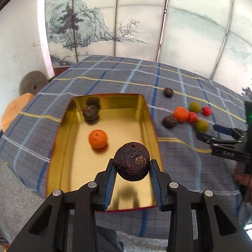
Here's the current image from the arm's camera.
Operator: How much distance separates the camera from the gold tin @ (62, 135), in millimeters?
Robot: ~217 millimeters
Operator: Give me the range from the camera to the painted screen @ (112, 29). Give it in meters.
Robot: ~0.891 meters
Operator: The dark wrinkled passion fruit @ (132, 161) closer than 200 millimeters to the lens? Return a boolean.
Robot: True
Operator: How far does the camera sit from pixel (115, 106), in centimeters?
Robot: ~30.6 centimeters
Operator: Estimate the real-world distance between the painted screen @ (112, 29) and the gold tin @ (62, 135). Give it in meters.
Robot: ~1.191 meters
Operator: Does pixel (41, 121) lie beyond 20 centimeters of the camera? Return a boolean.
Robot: True
